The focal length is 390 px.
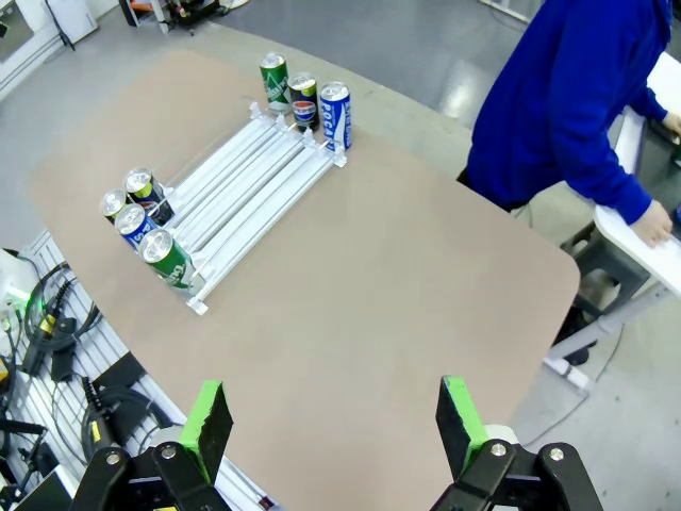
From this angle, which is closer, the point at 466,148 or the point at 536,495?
the point at 536,495

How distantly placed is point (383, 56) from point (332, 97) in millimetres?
1951

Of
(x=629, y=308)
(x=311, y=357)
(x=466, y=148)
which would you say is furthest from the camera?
(x=466, y=148)

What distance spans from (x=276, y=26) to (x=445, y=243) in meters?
2.621

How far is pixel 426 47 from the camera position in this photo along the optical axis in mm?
2278

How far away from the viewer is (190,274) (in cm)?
54.6

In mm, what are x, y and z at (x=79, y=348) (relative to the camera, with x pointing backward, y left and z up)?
(-724, 595, -190)

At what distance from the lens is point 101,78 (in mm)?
2368

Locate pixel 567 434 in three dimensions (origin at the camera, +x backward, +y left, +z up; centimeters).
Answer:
(-127.7, -91.8, -68.9)

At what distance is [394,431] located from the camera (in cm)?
50.4

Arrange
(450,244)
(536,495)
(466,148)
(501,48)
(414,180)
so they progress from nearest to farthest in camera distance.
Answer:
(536,495) → (450,244) → (414,180) → (466,148) → (501,48)

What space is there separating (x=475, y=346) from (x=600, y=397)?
1.267 meters

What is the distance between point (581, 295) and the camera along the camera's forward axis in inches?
57.91

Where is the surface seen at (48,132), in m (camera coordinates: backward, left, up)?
(-2.158, 2.167, 0.979)

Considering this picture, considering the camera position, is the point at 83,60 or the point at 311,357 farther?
the point at 83,60

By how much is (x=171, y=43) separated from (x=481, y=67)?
90.48 inches

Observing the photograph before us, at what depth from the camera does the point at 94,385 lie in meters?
0.673

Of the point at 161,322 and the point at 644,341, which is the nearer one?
the point at 161,322

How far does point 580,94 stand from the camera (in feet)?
1.654

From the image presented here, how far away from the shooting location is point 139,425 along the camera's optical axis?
64.6 centimetres

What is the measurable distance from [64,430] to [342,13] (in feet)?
9.884

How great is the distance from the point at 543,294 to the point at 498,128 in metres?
0.395

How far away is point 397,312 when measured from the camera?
0.579m
